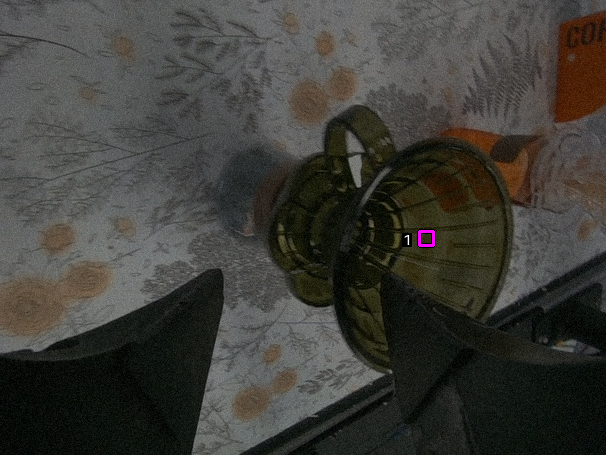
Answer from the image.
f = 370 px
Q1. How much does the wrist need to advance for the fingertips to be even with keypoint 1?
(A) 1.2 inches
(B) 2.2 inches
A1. B

